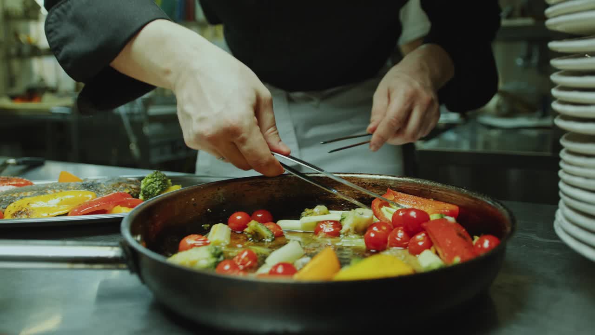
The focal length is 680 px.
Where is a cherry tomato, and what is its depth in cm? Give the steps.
Pixel: (410, 220)
Opposite edges: (392, 218), (428, 220)
Size in pixels = sqrt((428 - 392)^2 + (220 - 218)^2) = 36 px
Physical size: about 2.9 cm
Distance = focal length * physical size / size in pixels = 680 * 2.9 / 36 = 54.8 cm
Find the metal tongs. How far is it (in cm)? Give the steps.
Pixel: (332, 177)
Opposite edges: (272, 153), (402, 207)
Size in pixels = sqrt((402 - 272)^2 + (207 - 153)^2) = 141 px
Physical size: about 12.4 cm
Distance = focal length * physical size / size in pixels = 680 * 12.4 / 141 = 59.8 cm
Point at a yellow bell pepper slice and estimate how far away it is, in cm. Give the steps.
Pixel: (48, 204)
Opposite edges: (4, 213), (95, 194)
Size in pixels = sqrt((95 - 4)^2 + (213 - 194)^2) = 93 px
Physical size: about 9.1 cm
Distance = focal length * physical size / size in pixels = 680 * 9.1 / 93 = 66.5 cm
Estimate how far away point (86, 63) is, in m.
0.63
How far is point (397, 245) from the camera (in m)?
0.55
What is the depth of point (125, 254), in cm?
44.4
